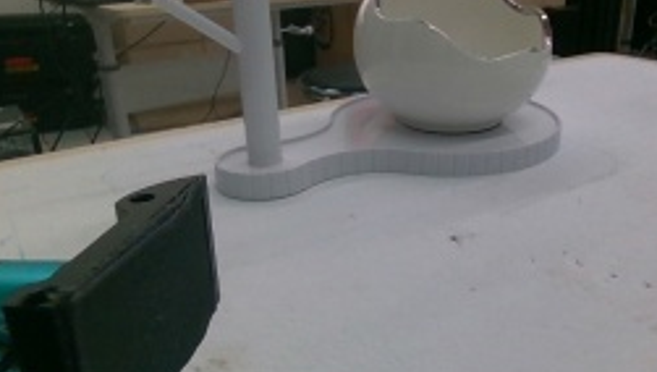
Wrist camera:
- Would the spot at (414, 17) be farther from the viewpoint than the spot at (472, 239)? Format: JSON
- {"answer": true}
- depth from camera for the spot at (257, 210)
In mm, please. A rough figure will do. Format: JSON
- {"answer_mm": 320}
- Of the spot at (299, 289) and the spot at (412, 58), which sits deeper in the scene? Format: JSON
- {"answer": "spot at (412, 58)"}
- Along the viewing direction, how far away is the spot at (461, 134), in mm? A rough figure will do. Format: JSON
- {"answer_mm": 380}
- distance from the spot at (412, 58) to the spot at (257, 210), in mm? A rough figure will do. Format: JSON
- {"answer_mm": 130}
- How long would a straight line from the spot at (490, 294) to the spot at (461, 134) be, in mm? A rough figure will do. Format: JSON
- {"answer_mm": 170}
